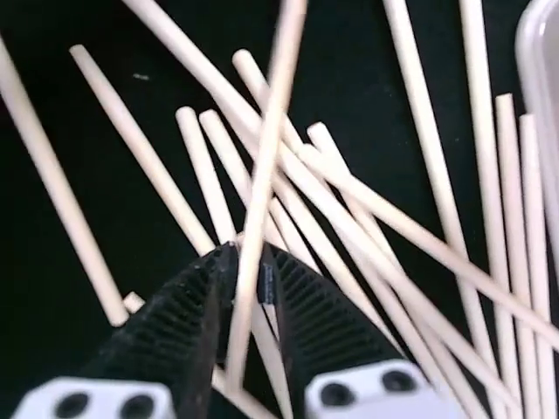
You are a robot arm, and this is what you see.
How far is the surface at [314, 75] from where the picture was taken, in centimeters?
Estimated at 13 cm.

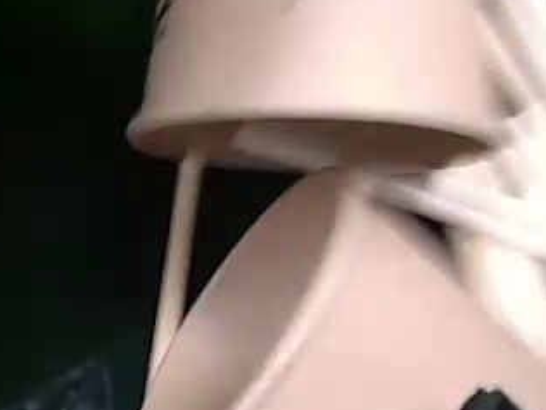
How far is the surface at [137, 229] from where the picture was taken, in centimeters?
Estimated at 19 cm.

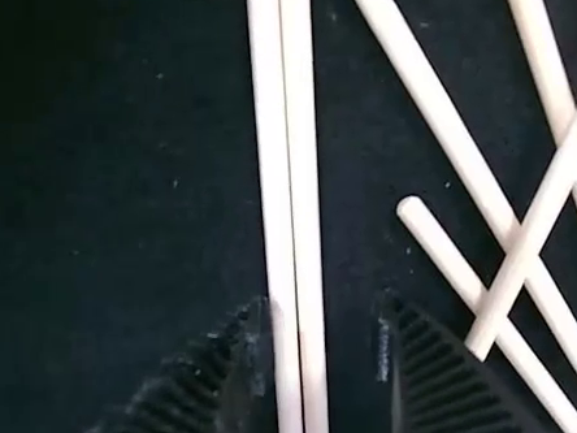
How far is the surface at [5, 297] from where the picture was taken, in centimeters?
Estimated at 13 cm.

